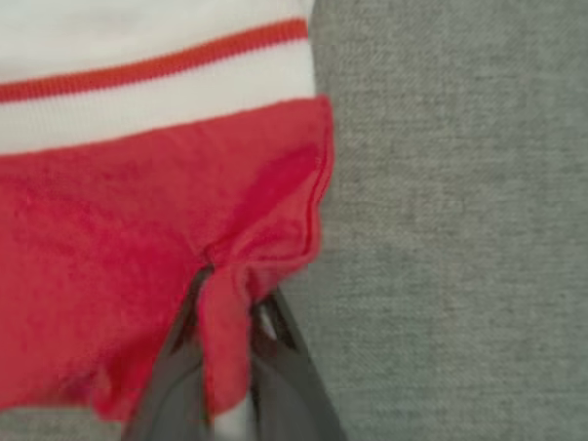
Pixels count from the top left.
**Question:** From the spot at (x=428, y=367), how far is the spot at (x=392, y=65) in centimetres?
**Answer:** 6.4

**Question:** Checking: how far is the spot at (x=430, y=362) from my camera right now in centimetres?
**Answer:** 10.4

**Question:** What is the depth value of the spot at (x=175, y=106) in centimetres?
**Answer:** 9.6

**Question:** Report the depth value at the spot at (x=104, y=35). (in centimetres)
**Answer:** 9.7

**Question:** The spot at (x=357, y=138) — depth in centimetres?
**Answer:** 10.7

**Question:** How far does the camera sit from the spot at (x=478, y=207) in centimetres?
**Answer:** 10.8

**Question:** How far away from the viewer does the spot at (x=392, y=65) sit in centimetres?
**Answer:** 11.0

